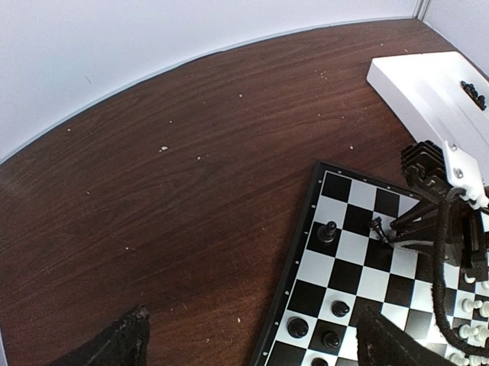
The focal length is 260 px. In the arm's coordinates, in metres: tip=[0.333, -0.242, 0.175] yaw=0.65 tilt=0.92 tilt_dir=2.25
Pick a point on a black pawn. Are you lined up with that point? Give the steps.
Black pawn: pixel (298, 327)
Going straight down, the gripper lands at: (260, 320)
Error right in the picture: about 0.036 m
Error up in the picture: about -0.007 m
Picture right, in the arm's axes = (cos(yaw), sin(yaw)) = (cos(0.65), sin(0.65)) = (0.796, 0.605)
Picture up, in the arm's axes = (-sin(yaw), cos(yaw)) = (-0.605, 0.796)
Move = error right * picture right + error up * picture up = 0.036 * (0.796, 0.605) + (-0.007) * (-0.605, 0.796) = (0.033, 0.016) m
New position = tip + move = (0.333, -0.242) + (0.033, 0.016) = (0.366, -0.226) m
Length of the move = sqrt(0.033^2 + 0.016^2) = 0.037 m
Lined up (within 0.02 m)? 0.037 >= 0.02, so no
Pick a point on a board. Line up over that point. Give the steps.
Board: pixel (355, 271)
Going straight down, the gripper lands at: (260, 320)
Error right in the picture: about 0.097 m
Error up in the picture: about 0.045 m
Picture right, in the arm's axes = (cos(yaw), sin(yaw)) = (cos(0.65), sin(0.65)) = (0.796, 0.605)
Picture up, in the arm's axes = (-sin(yaw), cos(yaw)) = (-0.605, 0.796)
Move = error right * picture right + error up * picture up = 0.097 * (0.796, 0.605) + 0.045 * (-0.605, 0.796) = (0.050, 0.095) m
New position = tip + move = (0.333, -0.242) + (0.050, 0.095) = (0.383, -0.147) m
Length of the move = sqrt(0.050^2 + 0.095^2) = 0.107 m
Already lined up (within 0.02 m)? 0.107 >= 0.02, so no
